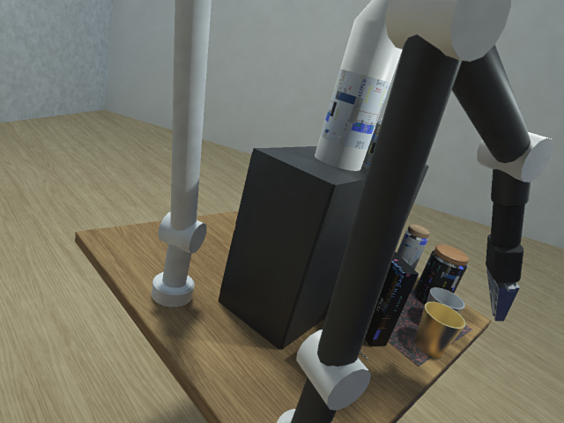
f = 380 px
Operator: What's the length of the vector from the jar located at (441,271) to the cup located at (435,331), in mm? No need to be exact.
Robot: ~206 mm.
Operator: When you look at this picture and think about how far things are from the camera, which would you say is nearer, the jar located at (441,271) or the point at (77,325)?
Robot: The jar located at (441,271).
Operator: How far is the point at (77,325) from the point at (512,330), in mm? No need to be exact.
Robot: ~2329 mm.
Operator: Is the point at (112,396) at less than 700 mm from the camera?
Robot: Nope.
Operator: Depth check: which is nearer the camera, the cup located at (435,331) or the point at (512,330)?
Robot: The cup located at (435,331).
Operator: Determine the additional camera distance of the point at (100,221) over the point at (134,290). Report lengths in mm. No need to be exact.
Robot: ~1496 mm.
Operator: Where along the depth axis is the point at (330,399), counting from the camera, in mm? No need to be exact.
Robot: ~414 mm.
Operator: what depth is the point at (65,398) at
Report lengths in mm. No need to be exact.
Robot: ~1186 mm.
